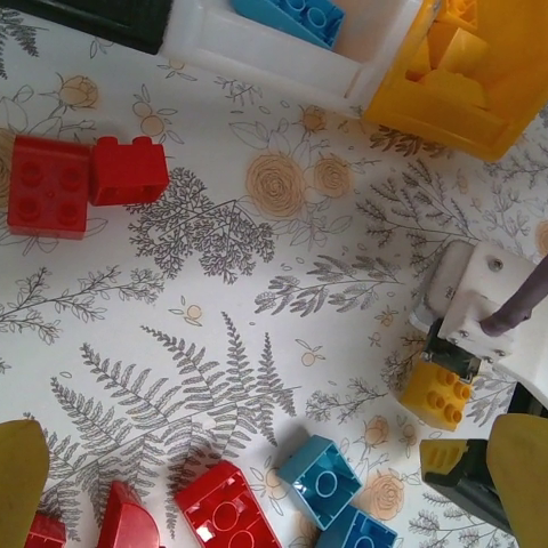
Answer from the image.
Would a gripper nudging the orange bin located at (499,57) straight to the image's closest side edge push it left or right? right
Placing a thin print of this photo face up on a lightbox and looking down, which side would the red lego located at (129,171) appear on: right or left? left
